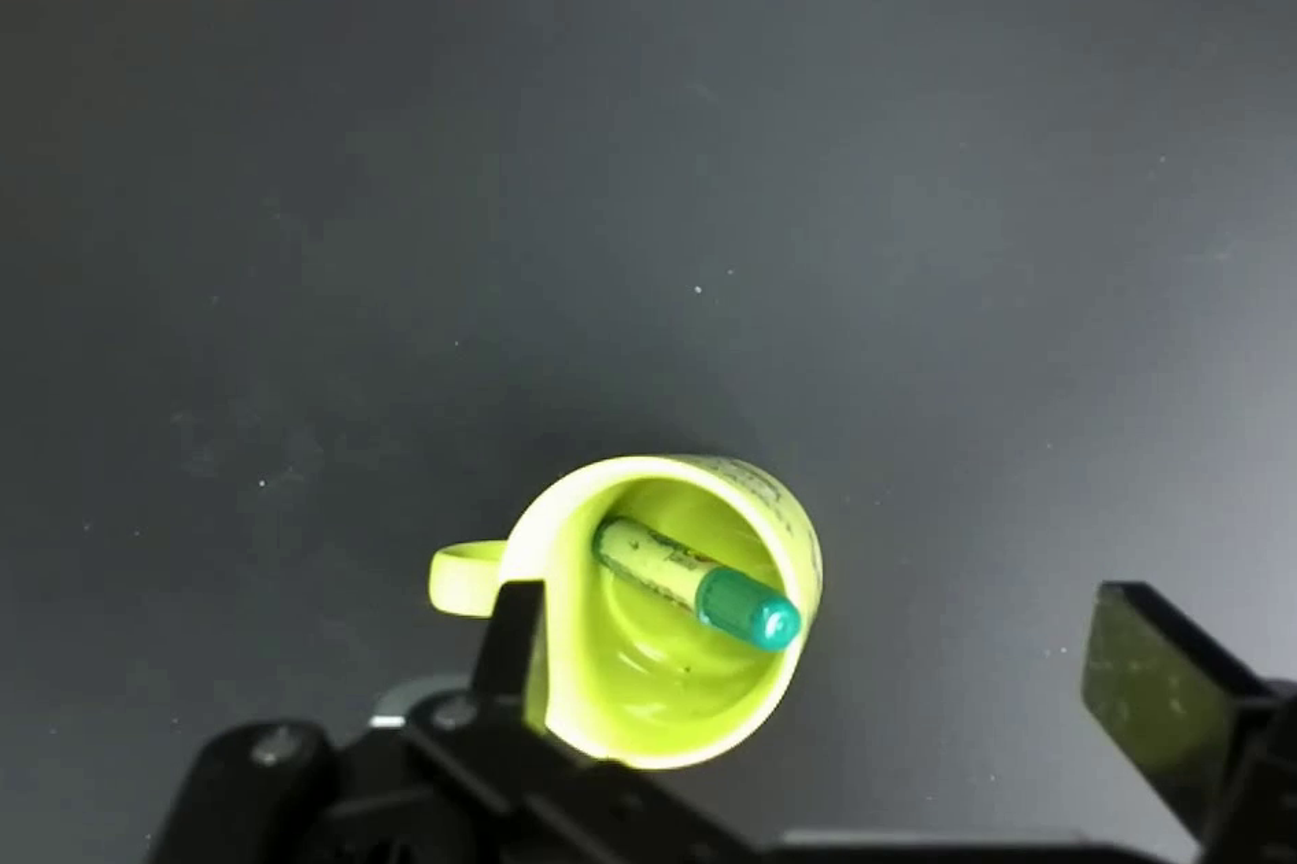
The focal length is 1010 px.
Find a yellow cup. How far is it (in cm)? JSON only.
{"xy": [664, 687], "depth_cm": 34.1}
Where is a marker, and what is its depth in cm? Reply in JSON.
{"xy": [713, 591], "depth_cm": 27.2}
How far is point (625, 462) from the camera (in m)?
0.276
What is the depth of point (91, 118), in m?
0.424
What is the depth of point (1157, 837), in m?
0.334
